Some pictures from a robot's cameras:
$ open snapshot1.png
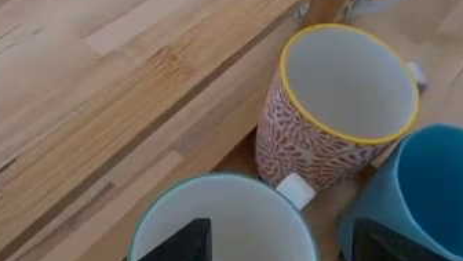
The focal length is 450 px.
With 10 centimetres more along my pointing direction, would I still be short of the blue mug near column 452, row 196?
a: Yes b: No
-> a
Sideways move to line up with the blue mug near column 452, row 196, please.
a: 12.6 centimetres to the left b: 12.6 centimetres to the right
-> b
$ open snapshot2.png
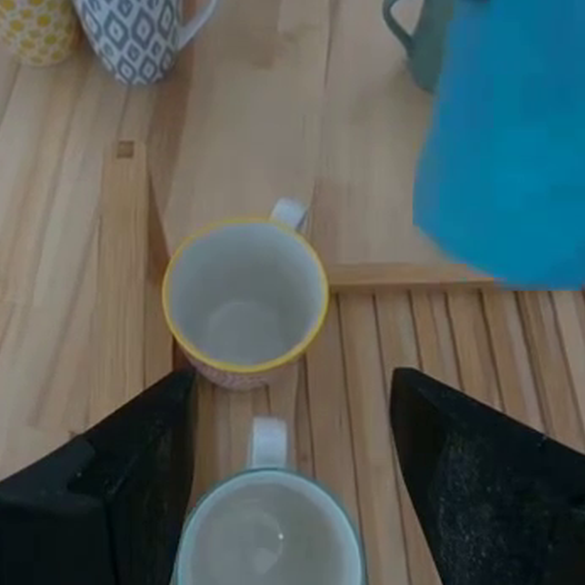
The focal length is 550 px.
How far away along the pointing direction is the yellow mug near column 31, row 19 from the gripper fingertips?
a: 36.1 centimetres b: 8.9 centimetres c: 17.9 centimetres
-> a
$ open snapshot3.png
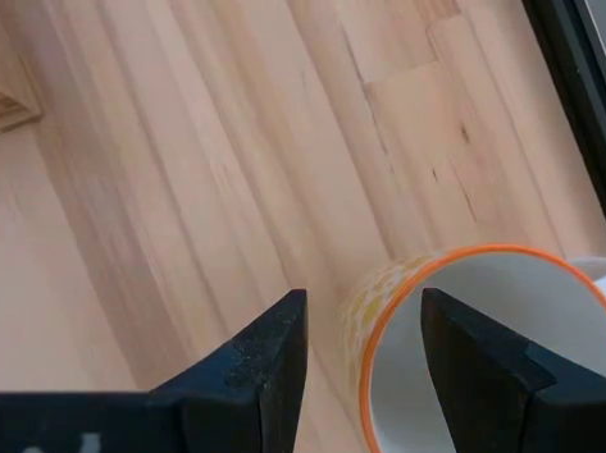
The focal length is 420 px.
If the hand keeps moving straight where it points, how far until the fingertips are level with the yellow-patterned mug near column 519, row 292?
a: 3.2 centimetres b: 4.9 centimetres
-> a
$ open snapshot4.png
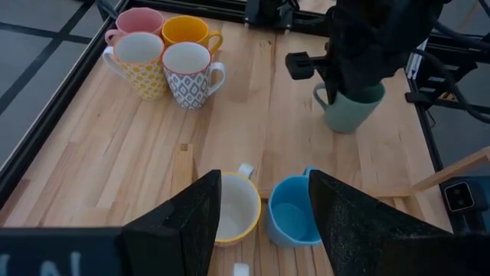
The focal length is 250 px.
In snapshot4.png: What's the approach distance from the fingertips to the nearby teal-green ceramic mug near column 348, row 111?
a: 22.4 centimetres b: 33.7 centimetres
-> b
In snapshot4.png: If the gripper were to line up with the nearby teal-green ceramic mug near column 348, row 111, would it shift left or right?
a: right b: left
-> a
